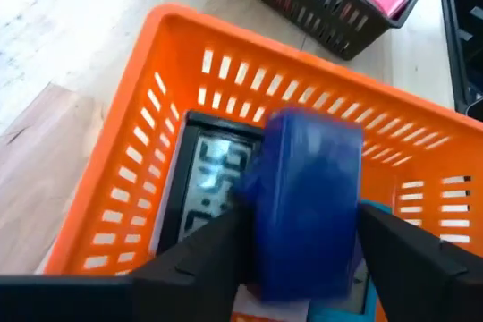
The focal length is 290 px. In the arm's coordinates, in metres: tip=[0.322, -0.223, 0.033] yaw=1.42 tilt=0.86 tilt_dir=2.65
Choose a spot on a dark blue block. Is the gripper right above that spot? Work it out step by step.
Dark blue block: at (308, 210)
Spot straight below the gripper: (304, 214)
Offset right in the image: about -0.007 m
Offset up in the image: about -0.004 m
Image right, in the arm's axes = (cos(yaw), sin(yaw)) = (cos(1.42), sin(1.42)) = (0.150, 0.989)
Image up, in the arm's axes = (-sin(yaw), cos(yaw)) = (-0.989, 0.150)
Move = offset right * image right + offset up * image up = -0.007 * (0.150, 0.989) + (-0.004) * (-0.989, 0.150) = (0.003, -0.008) m
Goal = tip + move = (0.322, -0.223) + (0.003, -0.008) = (0.325, -0.231) m
Length of the move = sqrt(0.003^2 + (-0.008)^2) = 0.009 m
Lined up (within 0.02 m)? 0.009 < 0.02, so yes
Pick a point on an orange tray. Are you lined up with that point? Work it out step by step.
Orange tray: at (213, 66)
Spot straight below the gripper: (304, 214)
Offset right in the image: about -0.041 m
Offset up in the image: about 0.061 m
Image right, in the arm's axes = (cos(yaw), sin(yaw)) = (cos(1.42), sin(1.42)) = (0.150, 0.989)
Image up, in the arm's axes = (-sin(yaw), cos(yaw)) = (-0.989, 0.150)
Move = offset right * image right + offset up * image up = -0.041 * (0.150, 0.989) + 0.061 * (-0.989, 0.150) = (-0.066, -0.031) m
Goal = tip + move = (0.322, -0.223) + (-0.066, -0.031) = (0.256, -0.254) m
Length of the move = sqrt((-0.066)^2 + (-0.031)^2) = 0.073 m
Lined up (within 0.02 m)? 0.073 >= 0.02, so no
